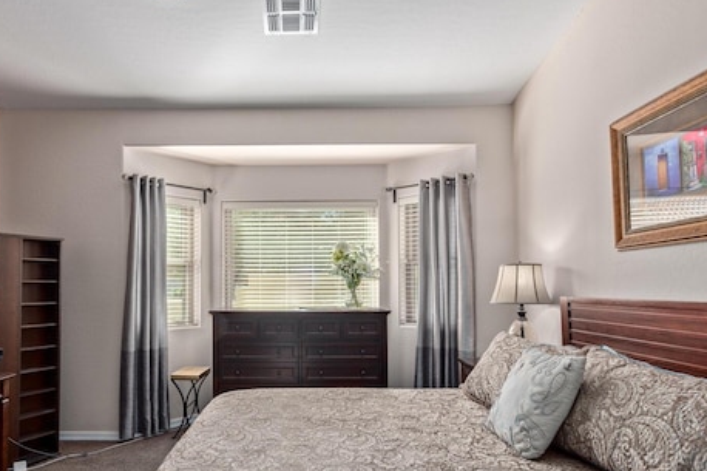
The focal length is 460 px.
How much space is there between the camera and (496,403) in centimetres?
203

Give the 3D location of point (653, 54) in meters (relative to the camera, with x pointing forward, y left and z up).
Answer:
(2.39, -1.37, 0.82)

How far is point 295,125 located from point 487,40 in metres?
1.63

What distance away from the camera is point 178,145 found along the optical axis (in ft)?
13.0

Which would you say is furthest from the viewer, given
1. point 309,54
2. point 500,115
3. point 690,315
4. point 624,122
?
point 500,115

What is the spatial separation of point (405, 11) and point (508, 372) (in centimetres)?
212

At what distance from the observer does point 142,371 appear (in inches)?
146

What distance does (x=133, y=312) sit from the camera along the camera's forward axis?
12.2 ft

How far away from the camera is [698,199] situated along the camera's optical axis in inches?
80.5

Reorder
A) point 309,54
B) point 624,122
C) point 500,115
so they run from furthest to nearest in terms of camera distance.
point 500,115 > point 309,54 > point 624,122

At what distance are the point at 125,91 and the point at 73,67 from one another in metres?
0.46

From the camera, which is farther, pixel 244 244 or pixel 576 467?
pixel 244 244

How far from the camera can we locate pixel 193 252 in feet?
14.7

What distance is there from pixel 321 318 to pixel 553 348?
2138mm

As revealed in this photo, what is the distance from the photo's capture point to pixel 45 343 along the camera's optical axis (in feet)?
11.0

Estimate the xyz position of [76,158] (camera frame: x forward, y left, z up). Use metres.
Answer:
(3.83, 2.43, 0.68)

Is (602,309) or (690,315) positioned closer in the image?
(690,315)

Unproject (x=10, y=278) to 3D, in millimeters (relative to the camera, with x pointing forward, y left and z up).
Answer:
(3036, 2483, -308)

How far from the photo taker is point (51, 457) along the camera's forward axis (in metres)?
3.13

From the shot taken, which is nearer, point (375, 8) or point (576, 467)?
point (576, 467)

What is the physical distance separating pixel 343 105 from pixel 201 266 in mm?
2047

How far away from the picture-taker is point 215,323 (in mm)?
3830

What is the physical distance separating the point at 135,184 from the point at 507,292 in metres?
3.13
